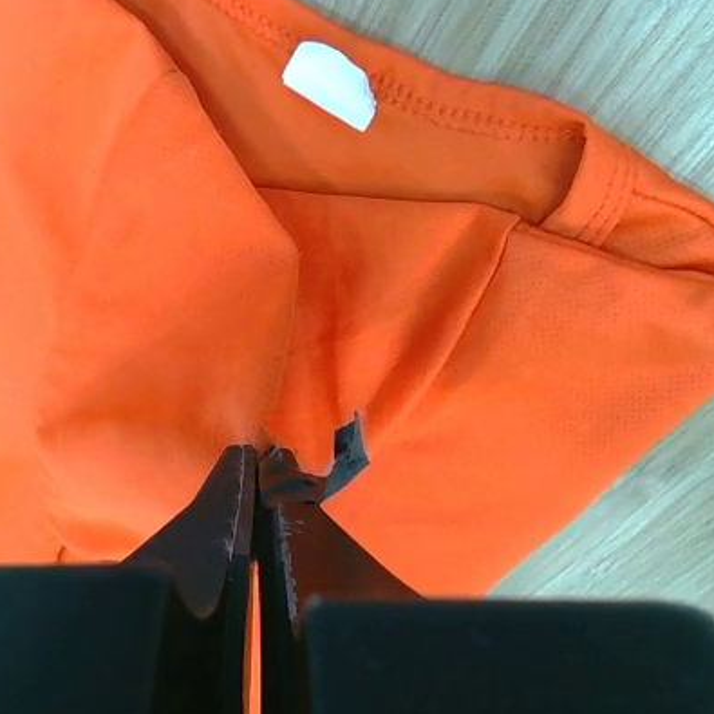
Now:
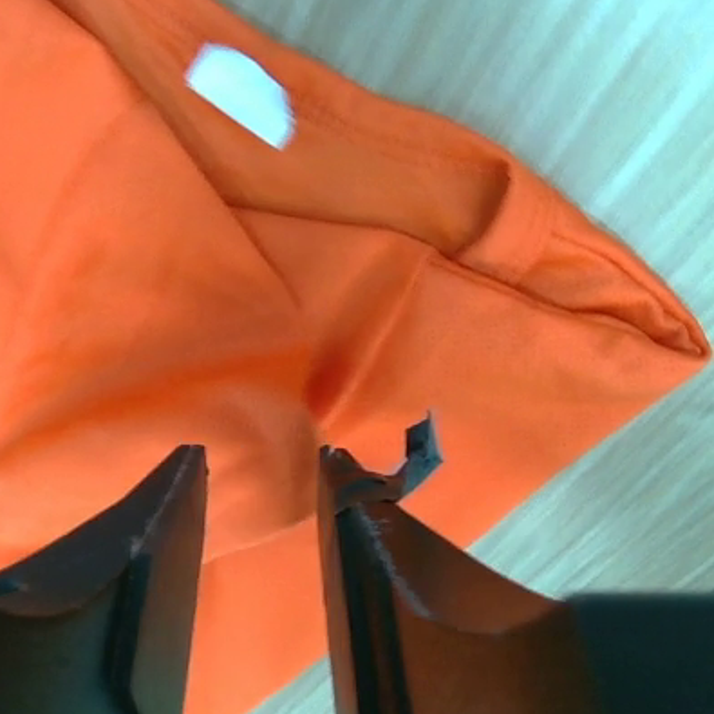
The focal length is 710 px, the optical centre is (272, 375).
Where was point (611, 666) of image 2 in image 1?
on the gripper
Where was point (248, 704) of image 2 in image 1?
out of view
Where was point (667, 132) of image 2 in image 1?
out of view
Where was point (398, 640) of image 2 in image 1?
on the gripper
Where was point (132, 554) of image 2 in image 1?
on the gripper
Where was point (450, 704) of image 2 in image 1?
on the gripper
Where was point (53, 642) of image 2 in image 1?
on the gripper
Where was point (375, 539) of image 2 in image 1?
on the gripper
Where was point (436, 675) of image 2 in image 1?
on the gripper
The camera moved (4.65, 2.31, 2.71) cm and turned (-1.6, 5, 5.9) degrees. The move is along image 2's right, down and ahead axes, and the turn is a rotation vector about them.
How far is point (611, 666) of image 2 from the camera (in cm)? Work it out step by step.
Match in image 1: it moves with the camera, so can't triangulate
Depth ≈ 3.2 cm
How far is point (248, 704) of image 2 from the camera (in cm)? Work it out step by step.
Match in image 1: out of view, so can't triangulate
Depth ≈ 29.9 cm
